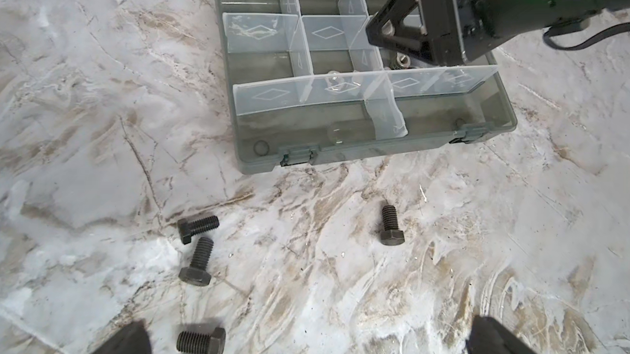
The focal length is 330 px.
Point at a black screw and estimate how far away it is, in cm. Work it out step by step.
Position in the image: (192, 274)
Endpoints: (194, 284), (197, 241)
Size in pixels = sqrt((197 - 194)^2 + (284 - 241)^2) = 43 px
Physical size: about 3.2 cm
Distance from the camera = focal length * physical size / size in pixels = 330 * 3.2 / 43 = 24.6 cm
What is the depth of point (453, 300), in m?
0.319
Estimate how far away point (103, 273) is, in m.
0.258
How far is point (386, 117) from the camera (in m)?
0.326
